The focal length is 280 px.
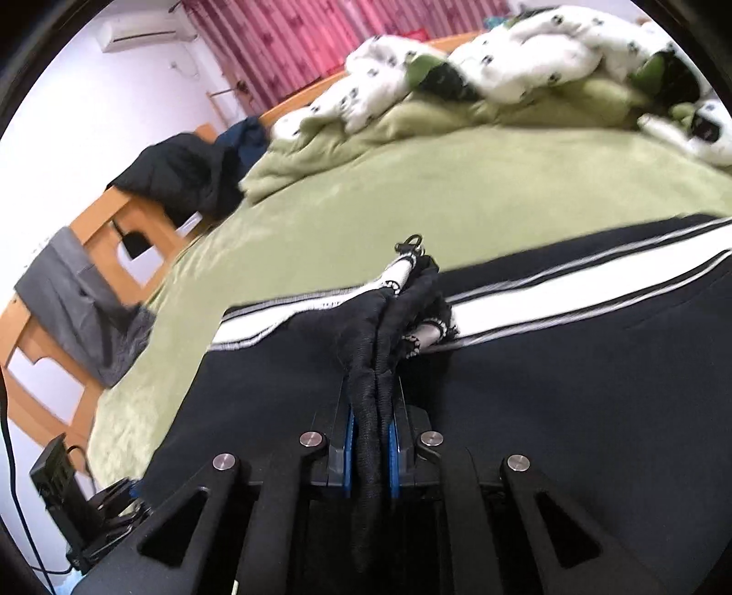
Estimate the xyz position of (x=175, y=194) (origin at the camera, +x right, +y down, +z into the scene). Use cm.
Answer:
(-64.2, -38.3, 70.3)

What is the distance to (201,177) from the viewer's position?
760 mm

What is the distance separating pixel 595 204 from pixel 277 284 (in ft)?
1.350

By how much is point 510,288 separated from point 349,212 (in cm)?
30.7

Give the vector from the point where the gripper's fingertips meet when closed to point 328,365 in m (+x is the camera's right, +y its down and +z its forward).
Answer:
(-0.032, 0.003, 0.071)

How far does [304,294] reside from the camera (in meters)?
0.308

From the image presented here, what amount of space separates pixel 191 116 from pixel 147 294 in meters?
1.684

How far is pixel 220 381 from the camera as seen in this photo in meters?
0.242

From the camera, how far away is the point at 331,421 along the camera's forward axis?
3.57 inches

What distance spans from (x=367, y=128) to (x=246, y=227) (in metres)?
0.400

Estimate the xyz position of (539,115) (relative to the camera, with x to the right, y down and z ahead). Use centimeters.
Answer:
(35.2, -41.0, 40.4)

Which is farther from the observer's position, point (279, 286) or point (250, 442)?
point (279, 286)

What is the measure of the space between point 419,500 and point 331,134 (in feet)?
2.570

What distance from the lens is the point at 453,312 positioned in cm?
19.8

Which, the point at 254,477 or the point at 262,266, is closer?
the point at 254,477

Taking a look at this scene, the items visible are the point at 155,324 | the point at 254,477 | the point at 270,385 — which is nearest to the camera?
the point at 254,477

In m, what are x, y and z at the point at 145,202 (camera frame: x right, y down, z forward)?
(-0.753, -0.364, 0.659)

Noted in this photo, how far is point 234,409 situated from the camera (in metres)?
0.211

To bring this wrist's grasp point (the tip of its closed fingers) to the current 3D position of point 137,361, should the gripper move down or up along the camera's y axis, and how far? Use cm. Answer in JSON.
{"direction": "down", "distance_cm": 7.3}

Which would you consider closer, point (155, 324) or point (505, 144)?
point (505, 144)

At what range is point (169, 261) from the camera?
2.487 ft

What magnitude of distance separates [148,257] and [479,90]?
107.9cm

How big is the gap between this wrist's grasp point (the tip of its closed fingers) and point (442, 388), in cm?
5.9

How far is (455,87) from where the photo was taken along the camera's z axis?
0.454m

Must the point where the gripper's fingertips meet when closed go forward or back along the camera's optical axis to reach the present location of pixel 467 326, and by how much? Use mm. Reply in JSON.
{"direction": "forward", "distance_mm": 58}

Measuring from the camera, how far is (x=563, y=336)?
14.7 cm

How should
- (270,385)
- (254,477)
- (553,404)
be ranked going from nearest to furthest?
1. (254,477)
2. (553,404)
3. (270,385)
